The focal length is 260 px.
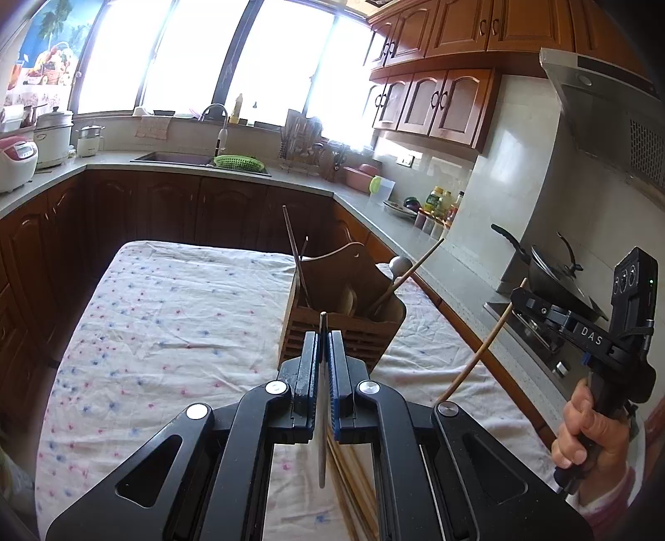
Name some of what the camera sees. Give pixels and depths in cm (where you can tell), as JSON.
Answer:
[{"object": "wok", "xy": [553, 275]}, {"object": "range hood", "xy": [603, 92]}, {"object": "cloth-covered table", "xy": [166, 316], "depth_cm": 35.3}]

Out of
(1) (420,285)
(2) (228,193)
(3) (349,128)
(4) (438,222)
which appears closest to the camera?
(1) (420,285)

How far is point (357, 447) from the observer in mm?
264

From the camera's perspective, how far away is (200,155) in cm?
146.4

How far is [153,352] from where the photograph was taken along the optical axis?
28.9 centimetres

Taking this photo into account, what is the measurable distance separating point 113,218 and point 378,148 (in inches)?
79.64

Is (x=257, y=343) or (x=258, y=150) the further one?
(x=258, y=150)

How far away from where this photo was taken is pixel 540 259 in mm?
522

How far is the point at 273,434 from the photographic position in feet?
0.21

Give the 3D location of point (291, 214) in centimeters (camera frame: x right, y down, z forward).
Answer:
(-15.5, -31.9, 136.6)

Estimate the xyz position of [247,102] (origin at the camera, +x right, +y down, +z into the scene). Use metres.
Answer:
(-0.513, -1.208, 1.482)

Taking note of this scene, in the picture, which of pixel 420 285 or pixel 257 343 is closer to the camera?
pixel 257 343

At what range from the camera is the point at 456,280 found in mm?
720

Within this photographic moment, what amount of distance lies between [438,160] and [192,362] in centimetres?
159.2

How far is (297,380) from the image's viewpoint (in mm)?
84

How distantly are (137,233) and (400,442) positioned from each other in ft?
4.92

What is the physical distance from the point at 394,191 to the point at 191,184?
52.89 inches

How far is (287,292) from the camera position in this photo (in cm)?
51.6
